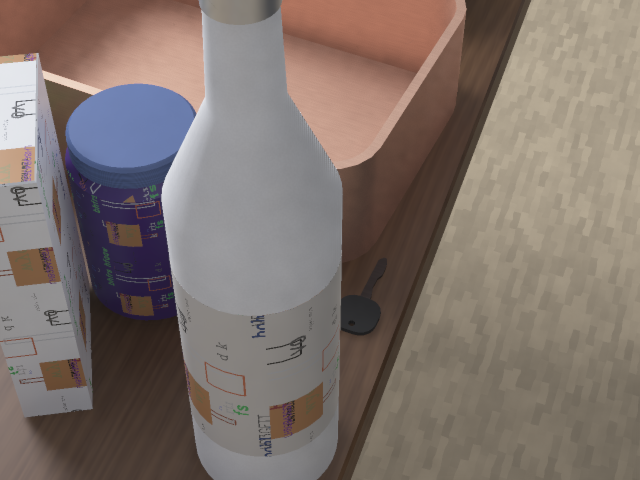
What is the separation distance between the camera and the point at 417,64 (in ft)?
2.72

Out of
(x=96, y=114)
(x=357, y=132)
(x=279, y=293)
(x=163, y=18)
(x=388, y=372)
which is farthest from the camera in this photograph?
(x=163, y=18)

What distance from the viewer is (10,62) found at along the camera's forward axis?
1.883ft

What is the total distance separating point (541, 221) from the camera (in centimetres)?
172.6

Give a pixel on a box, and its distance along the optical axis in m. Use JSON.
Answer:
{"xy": [39, 253], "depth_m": 0.553}

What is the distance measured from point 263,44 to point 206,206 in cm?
7.5

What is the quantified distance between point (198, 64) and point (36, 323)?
307 millimetres

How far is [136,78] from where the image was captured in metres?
0.83

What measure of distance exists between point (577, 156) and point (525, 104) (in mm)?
136

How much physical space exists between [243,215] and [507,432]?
1079 mm

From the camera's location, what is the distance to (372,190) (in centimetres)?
69.0

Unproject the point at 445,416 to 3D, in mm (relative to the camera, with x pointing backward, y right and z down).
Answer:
(-1500, 158, 222)

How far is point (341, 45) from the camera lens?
0.85m

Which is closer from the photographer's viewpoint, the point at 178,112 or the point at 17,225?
the point at 17,225

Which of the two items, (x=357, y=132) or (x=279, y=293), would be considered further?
(x=357, y=132)

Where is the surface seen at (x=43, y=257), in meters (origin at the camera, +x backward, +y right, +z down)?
(-0.555, -0.129, 0.008)

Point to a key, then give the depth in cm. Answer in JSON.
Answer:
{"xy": [362, 306], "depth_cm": 69.4}

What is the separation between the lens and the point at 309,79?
83.1 centimetres

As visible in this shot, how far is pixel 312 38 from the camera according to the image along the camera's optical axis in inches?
33.71
